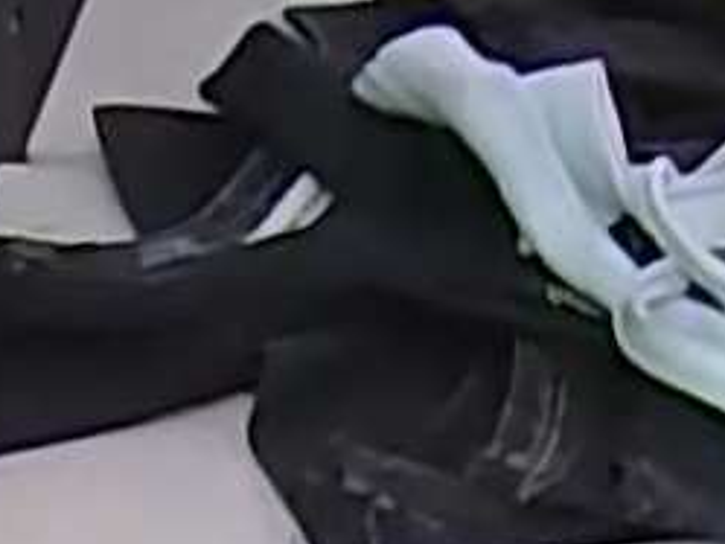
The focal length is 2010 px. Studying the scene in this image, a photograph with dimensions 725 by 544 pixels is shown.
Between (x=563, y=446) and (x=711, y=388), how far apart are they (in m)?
0.052

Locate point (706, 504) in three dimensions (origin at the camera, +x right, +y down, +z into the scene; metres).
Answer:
(0.109, 0.074, 0.635)

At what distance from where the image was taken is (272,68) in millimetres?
841

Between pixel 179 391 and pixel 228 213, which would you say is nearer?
pixel 179 391

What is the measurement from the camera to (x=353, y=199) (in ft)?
2.534

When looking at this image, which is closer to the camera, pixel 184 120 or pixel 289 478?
pixel 289 478

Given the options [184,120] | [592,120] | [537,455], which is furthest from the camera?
[184,120]

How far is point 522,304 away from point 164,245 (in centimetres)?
13.3

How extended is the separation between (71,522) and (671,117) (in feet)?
1.018

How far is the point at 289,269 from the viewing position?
0.728m

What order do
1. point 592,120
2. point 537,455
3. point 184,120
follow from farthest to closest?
point 184,120, point 592,120, point 537,455

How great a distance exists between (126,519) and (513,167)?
0.624ft

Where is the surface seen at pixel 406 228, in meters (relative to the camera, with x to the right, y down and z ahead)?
(0.016, -0.016, 0.744)

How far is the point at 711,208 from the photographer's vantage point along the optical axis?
72.3 cm

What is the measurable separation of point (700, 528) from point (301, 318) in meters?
0.151

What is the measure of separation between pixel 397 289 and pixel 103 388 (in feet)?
0.351

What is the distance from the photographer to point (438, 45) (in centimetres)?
81.1

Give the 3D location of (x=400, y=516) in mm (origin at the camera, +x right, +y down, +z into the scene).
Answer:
(12, 75, 616)

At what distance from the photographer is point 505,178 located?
0.720 m

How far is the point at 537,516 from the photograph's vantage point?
62.8 centimetres

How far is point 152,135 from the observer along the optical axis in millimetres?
834

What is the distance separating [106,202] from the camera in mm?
851

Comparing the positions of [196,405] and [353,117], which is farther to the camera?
[353,117]
